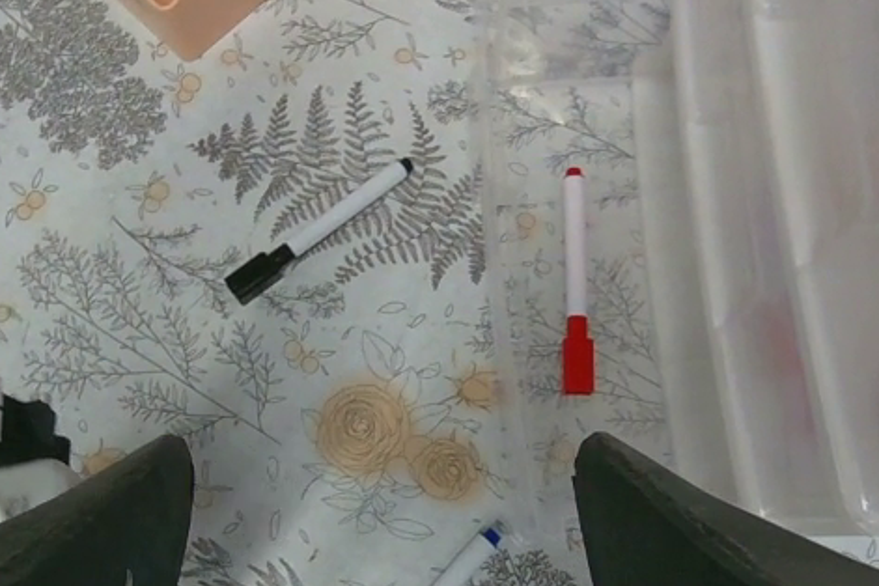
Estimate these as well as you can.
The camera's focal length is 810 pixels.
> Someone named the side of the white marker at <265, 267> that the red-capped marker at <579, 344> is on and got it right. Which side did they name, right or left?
right
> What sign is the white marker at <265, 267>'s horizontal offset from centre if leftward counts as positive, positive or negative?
positive
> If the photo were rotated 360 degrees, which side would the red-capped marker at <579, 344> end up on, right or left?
right
